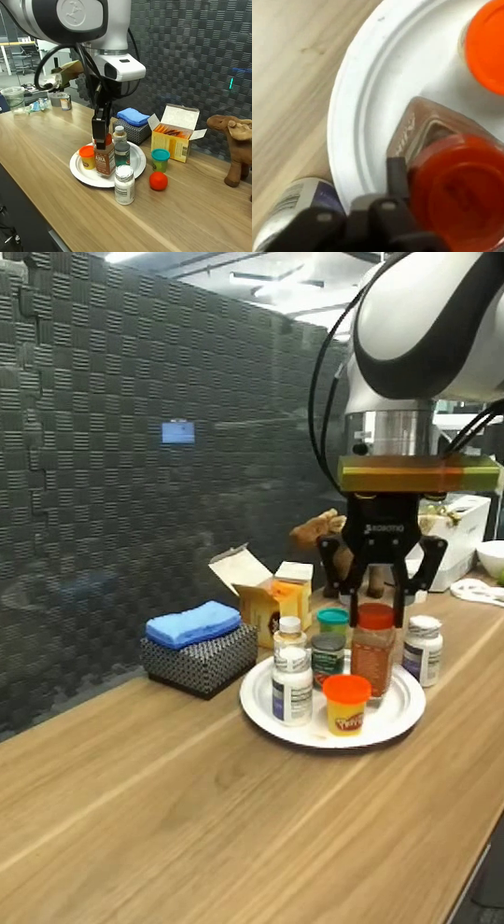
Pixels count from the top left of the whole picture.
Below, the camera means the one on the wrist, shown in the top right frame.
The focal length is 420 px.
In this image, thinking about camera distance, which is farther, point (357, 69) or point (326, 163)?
point (326, 163)

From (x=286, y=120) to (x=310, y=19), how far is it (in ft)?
0.21

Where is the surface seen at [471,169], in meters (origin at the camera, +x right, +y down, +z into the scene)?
(0.033, 0.015, 0.148)

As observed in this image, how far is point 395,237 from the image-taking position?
4.08 inches

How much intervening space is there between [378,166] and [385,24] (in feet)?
0.29

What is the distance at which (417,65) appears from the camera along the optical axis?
0.26 m

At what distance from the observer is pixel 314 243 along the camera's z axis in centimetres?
10.6

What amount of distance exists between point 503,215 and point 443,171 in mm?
27

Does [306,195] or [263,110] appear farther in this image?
[263,110]

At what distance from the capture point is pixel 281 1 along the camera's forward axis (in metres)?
0.25

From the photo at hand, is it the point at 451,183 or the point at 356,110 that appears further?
the point at 356,110

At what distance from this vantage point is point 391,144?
0.24 meters

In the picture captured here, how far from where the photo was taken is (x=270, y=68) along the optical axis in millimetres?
262

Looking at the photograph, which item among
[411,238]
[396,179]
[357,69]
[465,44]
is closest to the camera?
[411,238]

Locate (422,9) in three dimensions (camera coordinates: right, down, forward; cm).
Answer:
(2.5, -6.6, 23.9)

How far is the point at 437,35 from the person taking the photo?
255 millimetres

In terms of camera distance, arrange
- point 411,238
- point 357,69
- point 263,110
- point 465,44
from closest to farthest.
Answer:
point 411,238
point 465,44
point 357,69
point 263,110

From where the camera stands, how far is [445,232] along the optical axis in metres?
0.15

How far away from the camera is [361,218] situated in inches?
4.99

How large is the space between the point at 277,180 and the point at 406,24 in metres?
0.13

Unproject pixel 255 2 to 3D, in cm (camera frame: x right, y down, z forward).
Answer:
(-7.3, -7.3, 25.4)

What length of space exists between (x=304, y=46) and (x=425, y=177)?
0.465ft

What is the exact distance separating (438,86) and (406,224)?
0.526ft
